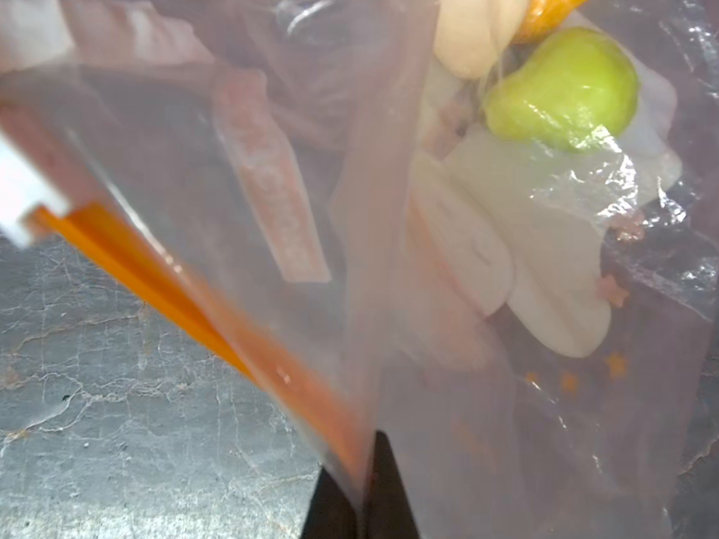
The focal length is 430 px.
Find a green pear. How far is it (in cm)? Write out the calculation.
Pixel: (567, 101)
Endpoints: (528, 59), (605, 143)
Size in pixels = sqrt((605 - 528)**2 + (143 - 59)**2) = 114 px
Real size ~ 6.7 cm
Distance = focal length * real size / size in pixels = 430 * 6.7 / 114 = 25.3 cm
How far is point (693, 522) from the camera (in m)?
0.274
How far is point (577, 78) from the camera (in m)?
0.248
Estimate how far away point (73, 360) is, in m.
0.233
